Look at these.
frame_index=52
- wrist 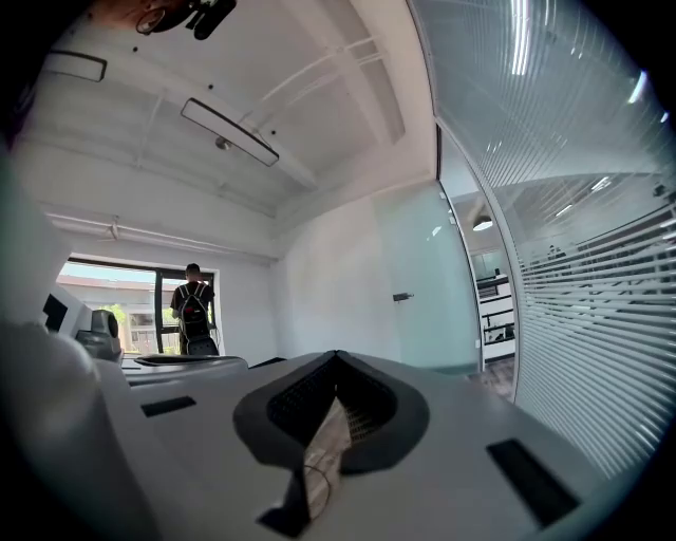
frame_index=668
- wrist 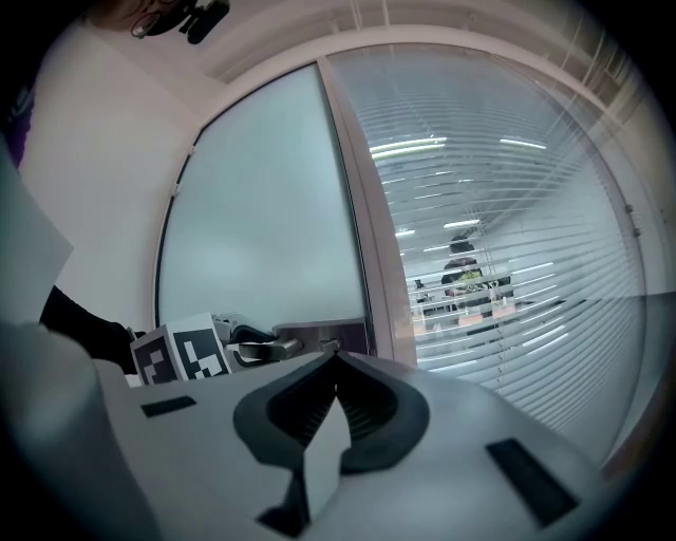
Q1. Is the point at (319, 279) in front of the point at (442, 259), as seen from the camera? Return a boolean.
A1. false

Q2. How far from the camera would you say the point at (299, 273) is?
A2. 1.0 ft

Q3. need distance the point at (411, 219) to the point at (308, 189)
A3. 0.7 ft

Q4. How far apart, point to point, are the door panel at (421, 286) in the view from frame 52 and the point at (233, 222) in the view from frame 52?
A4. 10.2 ft

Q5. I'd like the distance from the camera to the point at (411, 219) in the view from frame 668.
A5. 0.8 ft

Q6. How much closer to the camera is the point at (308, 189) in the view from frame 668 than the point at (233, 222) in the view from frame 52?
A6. 7.1 ft

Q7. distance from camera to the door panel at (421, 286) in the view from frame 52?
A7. 5.4 ft

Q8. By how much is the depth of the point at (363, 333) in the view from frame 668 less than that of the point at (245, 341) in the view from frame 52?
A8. 6.8 ft

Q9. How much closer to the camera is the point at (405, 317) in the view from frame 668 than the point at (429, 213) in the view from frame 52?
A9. 4.8 ft

